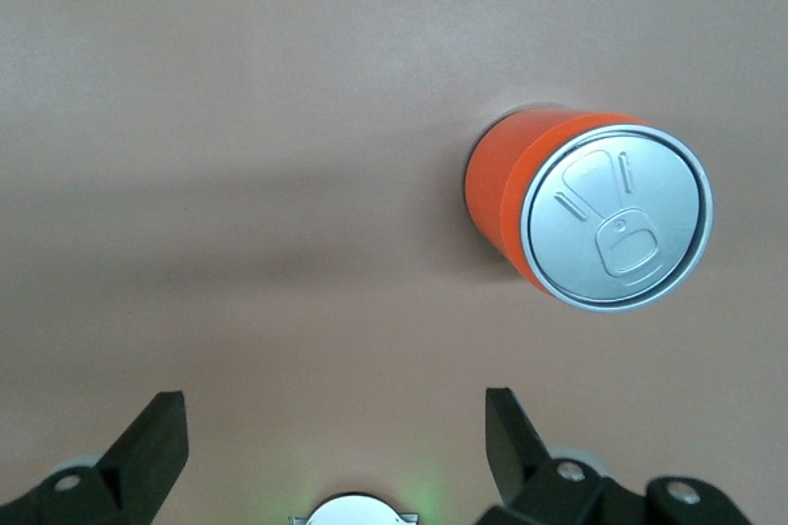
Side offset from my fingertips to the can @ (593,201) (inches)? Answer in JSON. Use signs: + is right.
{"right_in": 7.9}
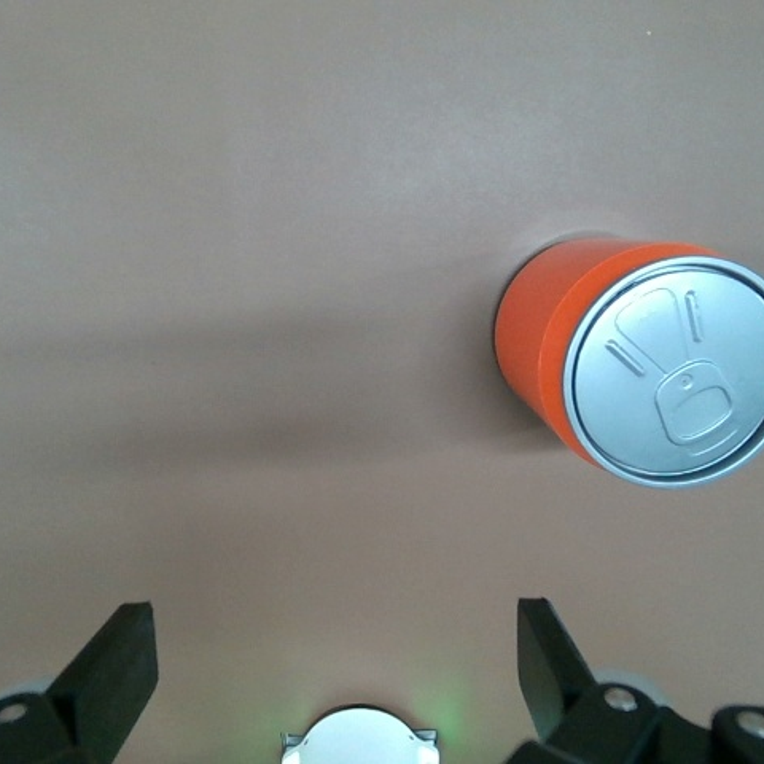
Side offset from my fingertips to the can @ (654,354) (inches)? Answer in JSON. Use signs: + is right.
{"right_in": 7.9}
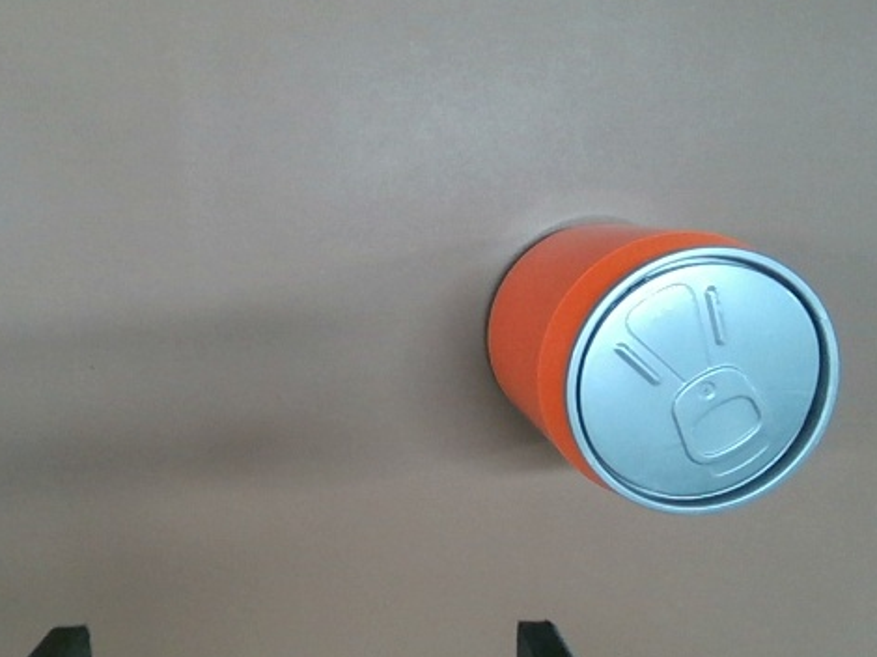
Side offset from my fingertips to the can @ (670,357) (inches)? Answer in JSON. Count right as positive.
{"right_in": 7.9}
